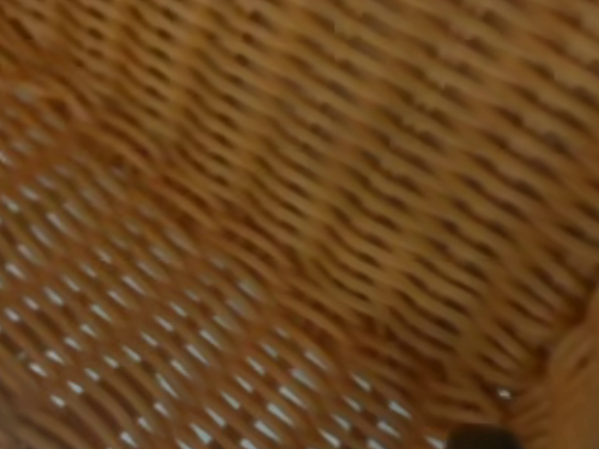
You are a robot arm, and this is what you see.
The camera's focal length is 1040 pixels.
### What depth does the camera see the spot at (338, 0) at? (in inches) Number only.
8.8

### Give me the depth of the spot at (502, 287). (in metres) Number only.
0.223

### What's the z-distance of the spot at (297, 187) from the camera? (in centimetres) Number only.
24.5

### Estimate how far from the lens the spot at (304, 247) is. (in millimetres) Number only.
247

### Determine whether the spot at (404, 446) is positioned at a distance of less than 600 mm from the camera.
yes

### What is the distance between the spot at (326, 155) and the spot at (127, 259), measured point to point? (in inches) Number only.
2.1

